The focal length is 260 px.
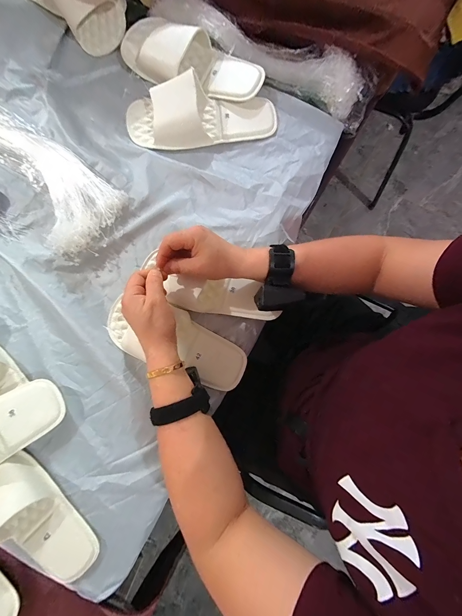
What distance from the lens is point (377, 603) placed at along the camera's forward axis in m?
0.179

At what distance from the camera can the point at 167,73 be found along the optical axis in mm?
473

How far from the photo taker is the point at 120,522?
1.269 ft

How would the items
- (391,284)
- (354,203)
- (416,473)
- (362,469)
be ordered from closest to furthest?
1. (416,473)
2. (362,469)
3. (391,284)
4. (354,203)

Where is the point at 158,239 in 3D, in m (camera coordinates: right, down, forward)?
(-0.127, -0.119, 0.453)

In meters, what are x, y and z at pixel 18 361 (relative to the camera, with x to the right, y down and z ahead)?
(-0.342, 0.086, 0.418)

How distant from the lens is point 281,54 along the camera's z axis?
0.497m

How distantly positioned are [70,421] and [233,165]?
0.511 meters

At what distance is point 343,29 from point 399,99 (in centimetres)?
53.9

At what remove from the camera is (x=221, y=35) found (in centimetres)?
49.4

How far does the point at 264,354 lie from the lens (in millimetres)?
498

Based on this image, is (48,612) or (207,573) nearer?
(207,573)

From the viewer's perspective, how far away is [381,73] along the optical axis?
47.5cm

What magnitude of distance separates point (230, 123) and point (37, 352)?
51.9 cm

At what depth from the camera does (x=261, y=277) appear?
0.380 metres

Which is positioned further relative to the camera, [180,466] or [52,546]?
[52,546]

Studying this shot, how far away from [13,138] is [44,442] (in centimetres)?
49.0

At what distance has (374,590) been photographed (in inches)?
7.33

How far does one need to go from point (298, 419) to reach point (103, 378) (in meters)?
0.316

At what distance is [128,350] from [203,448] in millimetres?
204

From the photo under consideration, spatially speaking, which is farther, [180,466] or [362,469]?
[180,466]

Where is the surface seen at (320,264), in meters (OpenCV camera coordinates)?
(0.128, -0.062, 0.370)

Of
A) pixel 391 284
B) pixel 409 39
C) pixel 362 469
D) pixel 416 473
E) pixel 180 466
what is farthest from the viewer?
pixel 409 39
